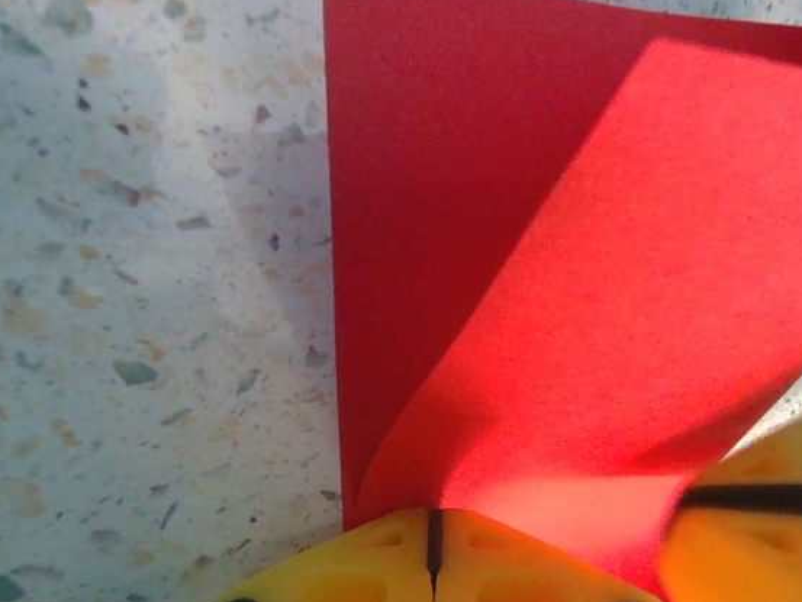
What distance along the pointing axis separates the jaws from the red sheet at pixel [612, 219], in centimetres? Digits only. 1.8
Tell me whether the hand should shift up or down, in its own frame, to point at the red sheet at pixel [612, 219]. up
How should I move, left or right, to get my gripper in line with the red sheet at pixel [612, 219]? right
